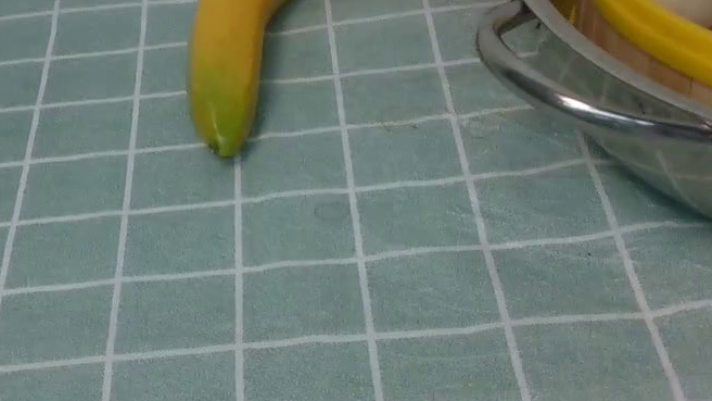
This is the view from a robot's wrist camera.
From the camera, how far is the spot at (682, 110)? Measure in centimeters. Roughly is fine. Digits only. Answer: 32
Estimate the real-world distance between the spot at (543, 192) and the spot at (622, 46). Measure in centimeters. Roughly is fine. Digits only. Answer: 6
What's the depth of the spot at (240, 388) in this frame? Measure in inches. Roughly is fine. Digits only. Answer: 13
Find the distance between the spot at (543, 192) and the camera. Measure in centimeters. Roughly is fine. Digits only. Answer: 39
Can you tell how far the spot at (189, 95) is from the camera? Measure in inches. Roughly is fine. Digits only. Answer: 16
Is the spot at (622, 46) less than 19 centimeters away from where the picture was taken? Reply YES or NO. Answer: NO.
